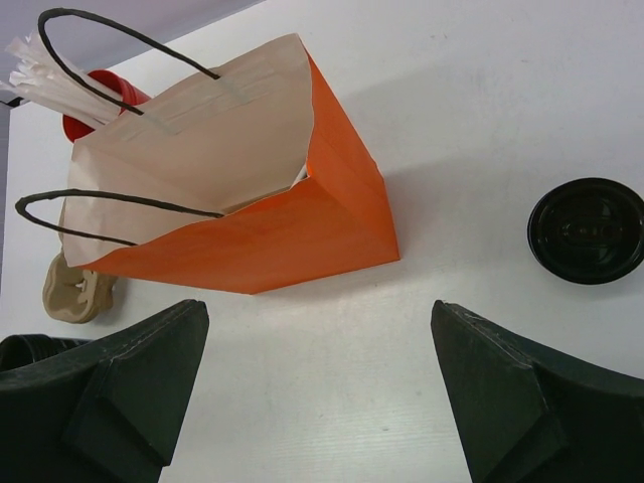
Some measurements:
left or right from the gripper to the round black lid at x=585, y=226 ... Right
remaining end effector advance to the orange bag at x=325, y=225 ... 12.8 cm
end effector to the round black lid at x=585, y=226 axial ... 15.0 cm
